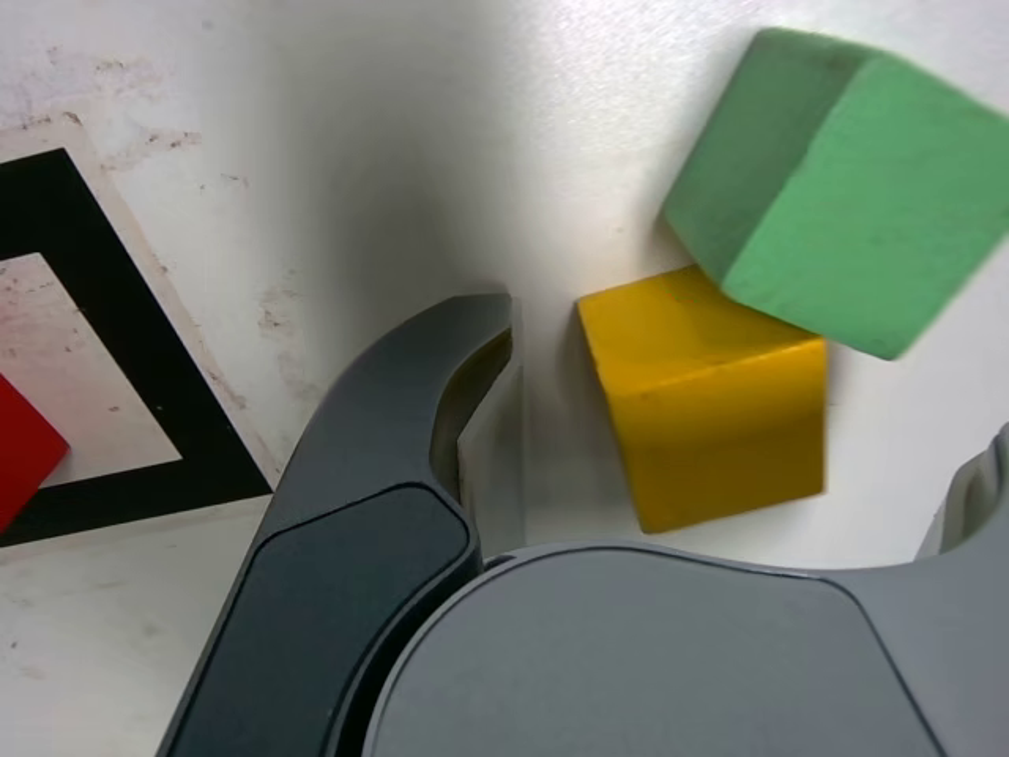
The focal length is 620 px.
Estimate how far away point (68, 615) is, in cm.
20.3
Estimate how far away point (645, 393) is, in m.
0.114
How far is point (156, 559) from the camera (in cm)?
18.9
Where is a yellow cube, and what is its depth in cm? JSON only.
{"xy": [713, 385], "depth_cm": 11.3}
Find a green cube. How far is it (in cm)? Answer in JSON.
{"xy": [839, 196], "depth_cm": 9.6}
